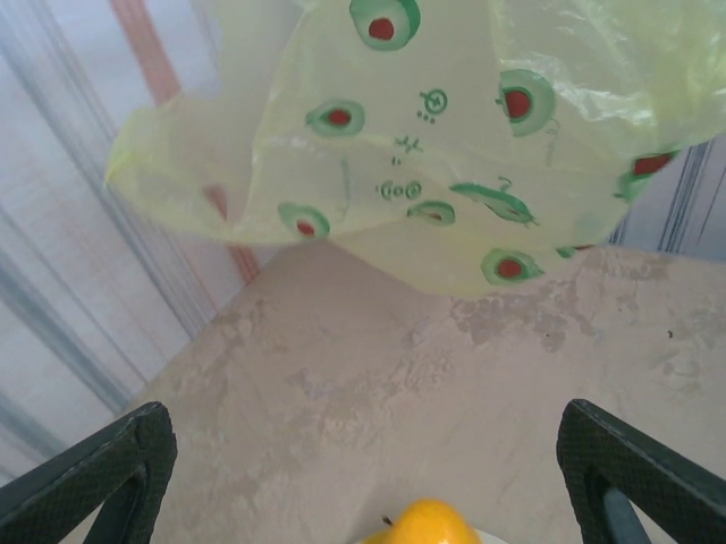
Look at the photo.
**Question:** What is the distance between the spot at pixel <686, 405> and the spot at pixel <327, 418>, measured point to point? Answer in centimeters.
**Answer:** 37 centimeters

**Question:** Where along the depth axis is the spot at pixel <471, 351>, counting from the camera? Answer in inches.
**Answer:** 21 inches

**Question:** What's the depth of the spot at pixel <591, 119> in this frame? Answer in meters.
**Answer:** 0.24 meters

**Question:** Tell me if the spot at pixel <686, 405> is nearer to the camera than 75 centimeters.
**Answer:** Yes

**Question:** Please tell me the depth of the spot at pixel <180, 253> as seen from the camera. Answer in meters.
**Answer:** 0.61 meters

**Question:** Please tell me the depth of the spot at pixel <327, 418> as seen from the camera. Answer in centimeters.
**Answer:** 51 centimeters

